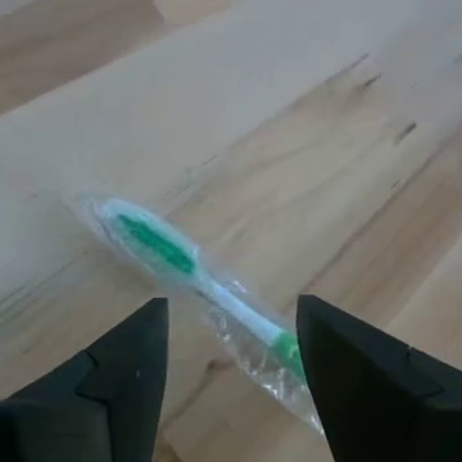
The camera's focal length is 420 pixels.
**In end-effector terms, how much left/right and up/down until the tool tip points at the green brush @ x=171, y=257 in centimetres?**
left 1.9; up 0.6

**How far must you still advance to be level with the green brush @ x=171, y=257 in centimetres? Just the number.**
1.9

